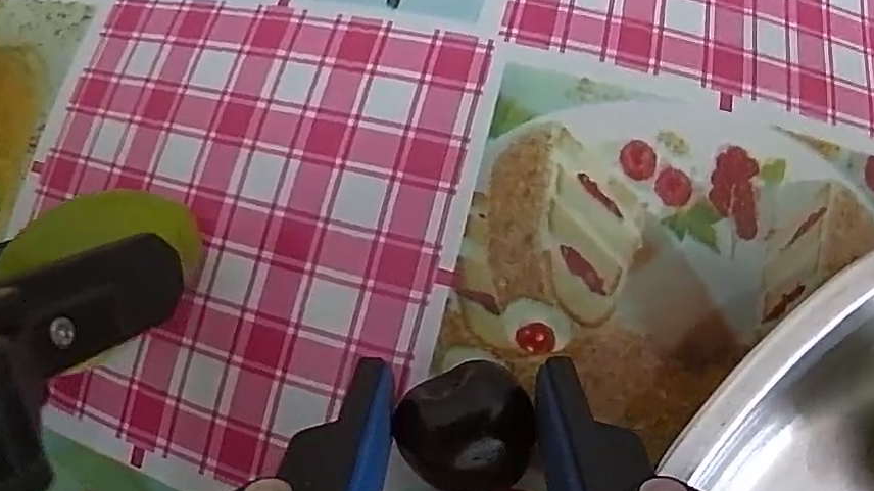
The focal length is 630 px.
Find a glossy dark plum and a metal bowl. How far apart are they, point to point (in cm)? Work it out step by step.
Glossy dark plum: pixel (464, 429), depth ≈ 11.7 cm
Metal bowl: pixel (798, 392), depth ≈ 11.8 cm
Offset in the image plane ≈ 7.2 cm
Depth offset = 11.8 − 11.7 = 0.1 cm
Straight-line distance = √(offset in the image plane² + depth offset²) = √(7.2² + 0.1²) = 7.2 cm
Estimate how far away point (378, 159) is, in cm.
15.3
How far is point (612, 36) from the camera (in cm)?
15.9
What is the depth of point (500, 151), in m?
0.152
